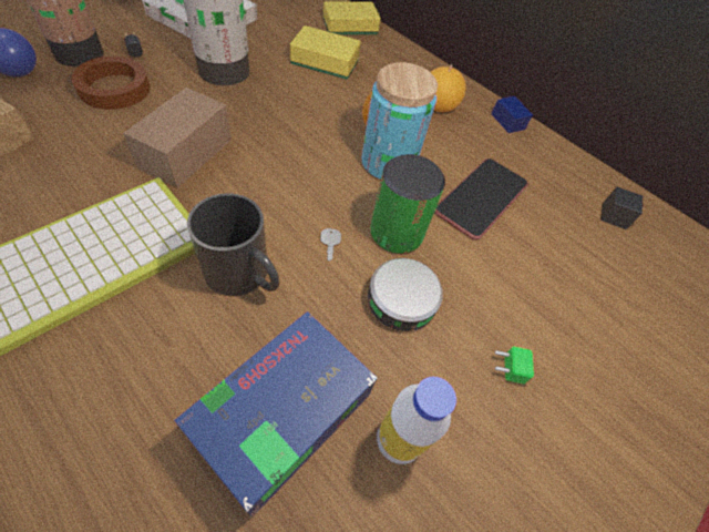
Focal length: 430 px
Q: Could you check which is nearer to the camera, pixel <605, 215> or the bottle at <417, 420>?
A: The bottle at <417, 420>
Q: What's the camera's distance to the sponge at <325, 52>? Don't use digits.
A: Seventy-five centimetres
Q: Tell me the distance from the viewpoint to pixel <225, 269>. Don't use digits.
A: Forty-six centimetres
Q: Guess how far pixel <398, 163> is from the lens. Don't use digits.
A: Fifty centimetres
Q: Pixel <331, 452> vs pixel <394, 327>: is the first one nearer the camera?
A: Yes
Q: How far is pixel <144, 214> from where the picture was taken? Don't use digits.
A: Fifty-four centimetres
